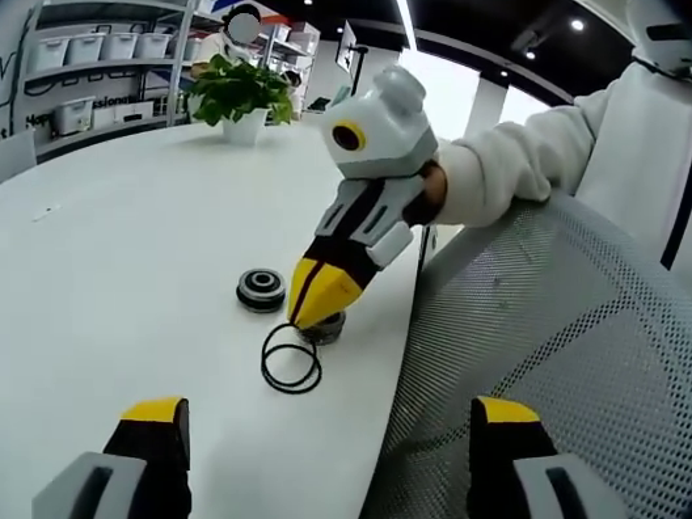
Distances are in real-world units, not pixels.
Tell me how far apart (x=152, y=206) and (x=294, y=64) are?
188.91 inches

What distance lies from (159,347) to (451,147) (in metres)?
0.30

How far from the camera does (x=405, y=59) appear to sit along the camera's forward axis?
4435 mm

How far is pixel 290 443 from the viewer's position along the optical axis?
0.456 ft

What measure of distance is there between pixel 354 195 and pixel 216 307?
15.0cm

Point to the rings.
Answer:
(290, 357)

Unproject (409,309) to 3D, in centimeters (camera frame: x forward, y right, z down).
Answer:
(27.9, 6.6, 5.2)

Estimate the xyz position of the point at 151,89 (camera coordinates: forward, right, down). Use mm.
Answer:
(1934, -1979, -1802)

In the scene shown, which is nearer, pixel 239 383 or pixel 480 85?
pixel 239 383

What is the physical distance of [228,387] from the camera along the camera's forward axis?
161mm

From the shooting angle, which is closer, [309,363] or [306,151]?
[309,363]

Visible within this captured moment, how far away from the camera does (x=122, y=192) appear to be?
14.53 inches

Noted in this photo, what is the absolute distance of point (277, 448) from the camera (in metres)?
0.13

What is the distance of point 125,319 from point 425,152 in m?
0.27

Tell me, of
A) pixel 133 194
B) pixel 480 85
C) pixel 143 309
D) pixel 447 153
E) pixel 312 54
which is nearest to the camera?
pixel 143 309

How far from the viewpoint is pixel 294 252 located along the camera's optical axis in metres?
0.32

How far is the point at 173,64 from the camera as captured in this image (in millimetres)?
1652

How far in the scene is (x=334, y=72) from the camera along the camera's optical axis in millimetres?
4739
